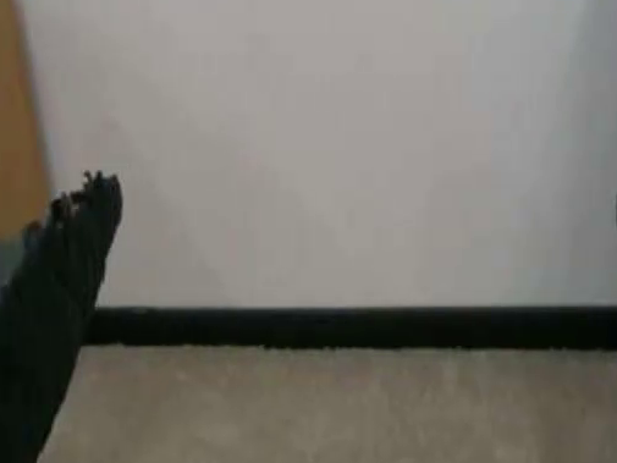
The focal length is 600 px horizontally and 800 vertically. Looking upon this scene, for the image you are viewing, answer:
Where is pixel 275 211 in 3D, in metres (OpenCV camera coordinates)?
(-0.047, -0.022, 0.872)

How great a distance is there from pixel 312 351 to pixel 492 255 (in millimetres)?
288

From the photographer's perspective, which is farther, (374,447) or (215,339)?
(215,339)

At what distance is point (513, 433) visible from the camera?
29.19 inches

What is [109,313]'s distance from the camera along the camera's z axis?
961 mm

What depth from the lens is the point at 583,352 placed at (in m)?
0.848

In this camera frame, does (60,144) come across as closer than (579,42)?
No

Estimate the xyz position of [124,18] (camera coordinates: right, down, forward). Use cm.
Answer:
(-25.7, -22.3, 82.6)

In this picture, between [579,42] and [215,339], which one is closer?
[579,42]

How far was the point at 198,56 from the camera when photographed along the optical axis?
2.705ft

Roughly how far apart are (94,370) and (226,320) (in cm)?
21.1

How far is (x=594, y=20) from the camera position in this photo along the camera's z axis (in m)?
0.727

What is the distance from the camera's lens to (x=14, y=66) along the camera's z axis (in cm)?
82.6

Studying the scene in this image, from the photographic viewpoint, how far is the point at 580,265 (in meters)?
0.825

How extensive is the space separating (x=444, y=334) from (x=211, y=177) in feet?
1.253

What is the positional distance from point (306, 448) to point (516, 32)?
0.477 metres

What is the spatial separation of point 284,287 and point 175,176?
0.670ft

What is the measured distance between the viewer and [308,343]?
91.7 cm

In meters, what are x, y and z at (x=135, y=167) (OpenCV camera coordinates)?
(-0.258, -0.071, 0.888)

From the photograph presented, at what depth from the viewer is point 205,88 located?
2.741 feet

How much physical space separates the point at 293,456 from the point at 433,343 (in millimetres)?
260
